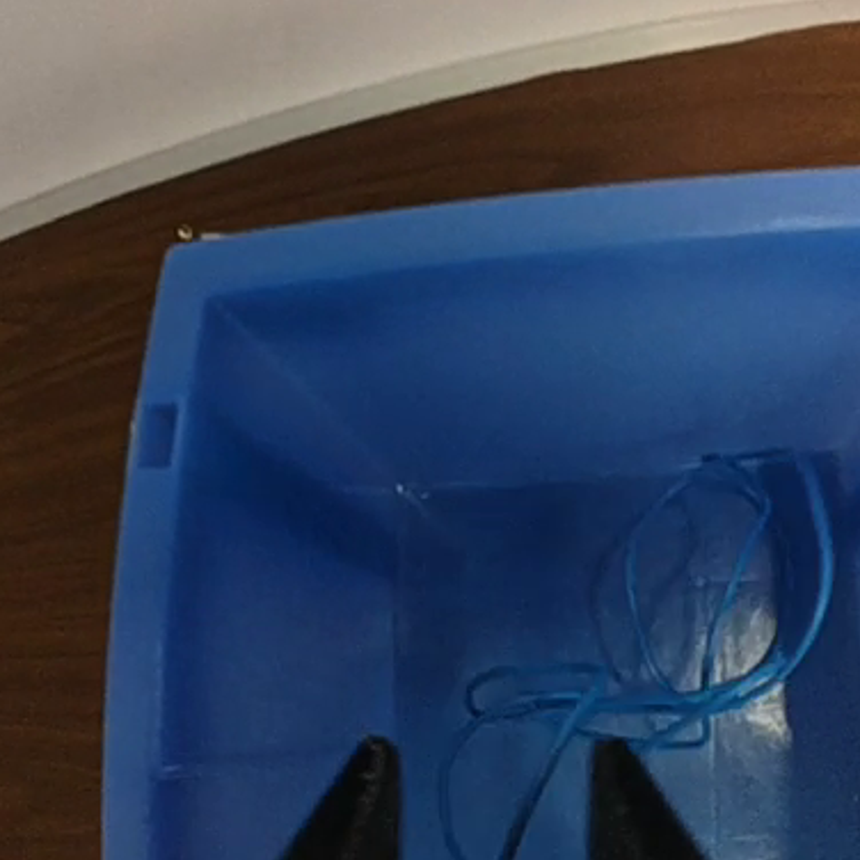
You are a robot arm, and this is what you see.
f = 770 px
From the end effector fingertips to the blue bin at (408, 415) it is 87 millimetres.
